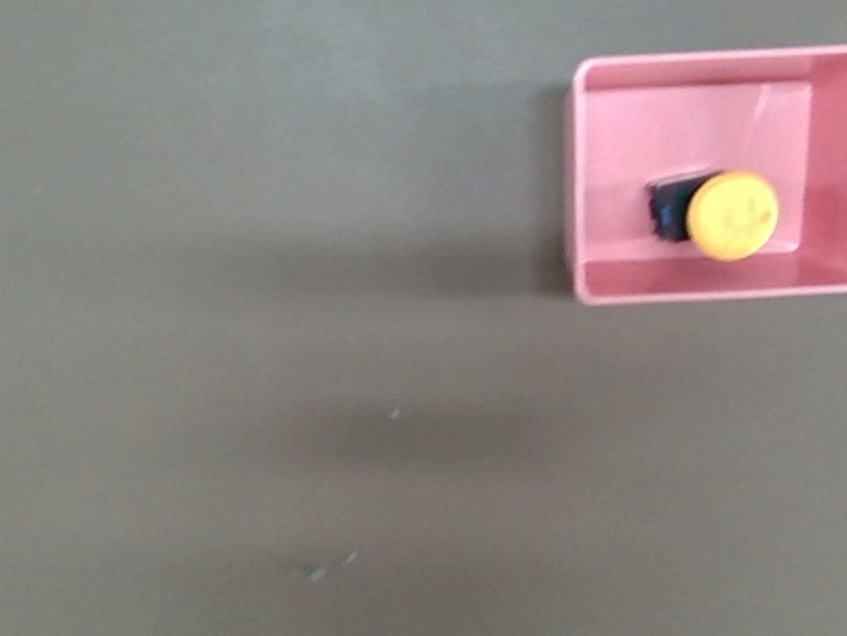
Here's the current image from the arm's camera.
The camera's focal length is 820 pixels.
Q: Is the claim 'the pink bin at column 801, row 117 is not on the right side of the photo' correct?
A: no
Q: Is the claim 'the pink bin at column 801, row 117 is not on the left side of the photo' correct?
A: yes
